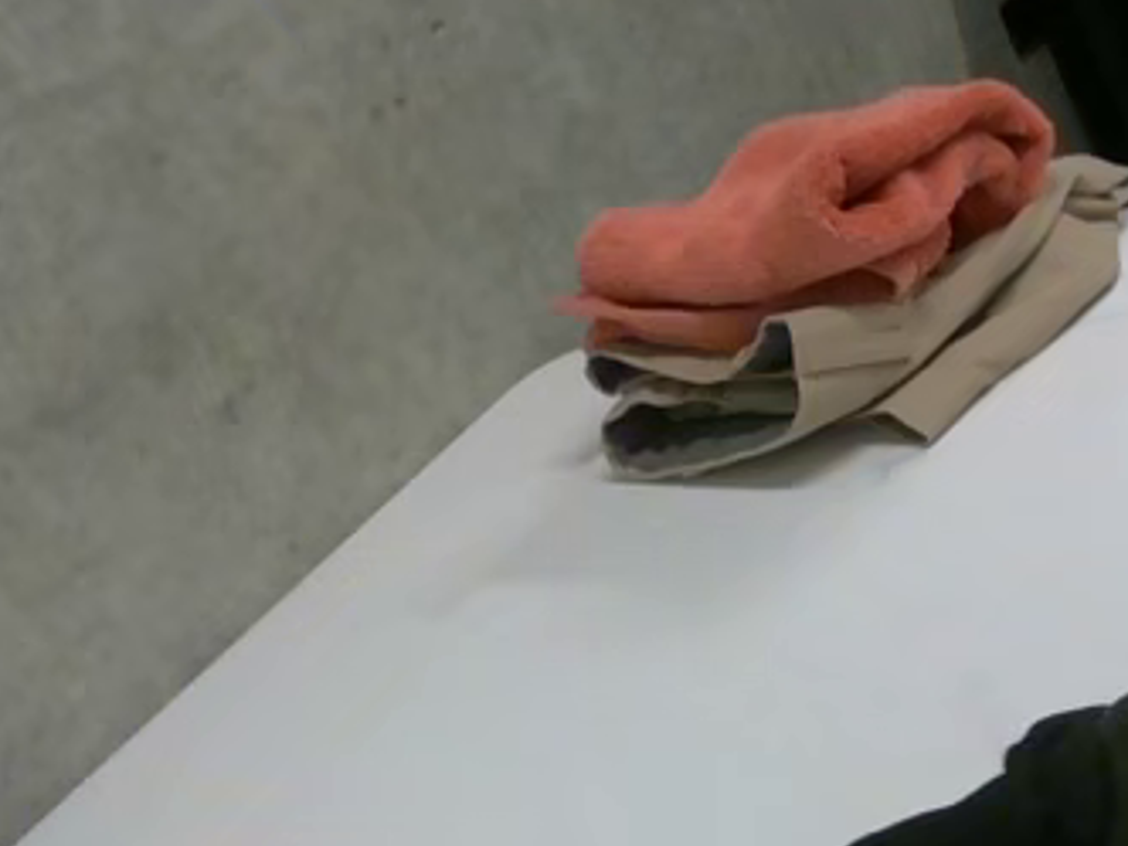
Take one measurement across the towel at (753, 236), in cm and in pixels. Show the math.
Real size ≈ 23.7 cm
Edge pixels: (582, 289), (1050, 145)
Apparent size = √((1050 − 582)² + (289 − 145)²) = 490 px
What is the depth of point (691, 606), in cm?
53.3
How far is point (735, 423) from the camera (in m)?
0.622
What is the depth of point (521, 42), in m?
1.024
